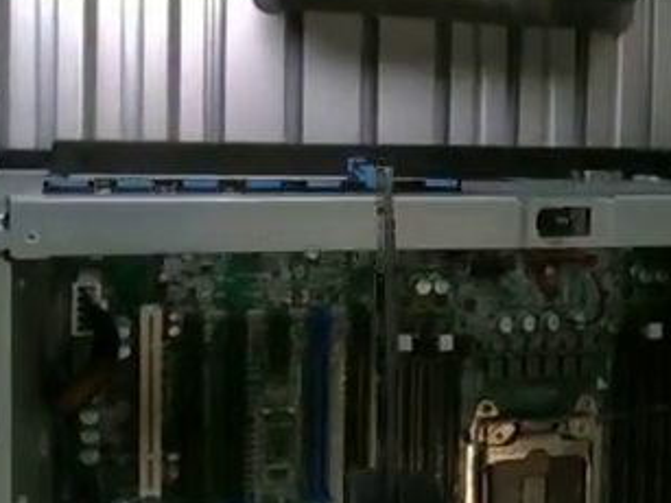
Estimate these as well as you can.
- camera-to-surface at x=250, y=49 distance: 42 centimeters
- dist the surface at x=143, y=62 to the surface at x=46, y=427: 17 centimeters
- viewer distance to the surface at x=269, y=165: 41 centimeters
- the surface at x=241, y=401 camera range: 42 centimeters
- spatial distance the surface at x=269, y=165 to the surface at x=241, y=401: 11 centimeters
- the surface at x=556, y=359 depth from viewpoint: 45 centimeters
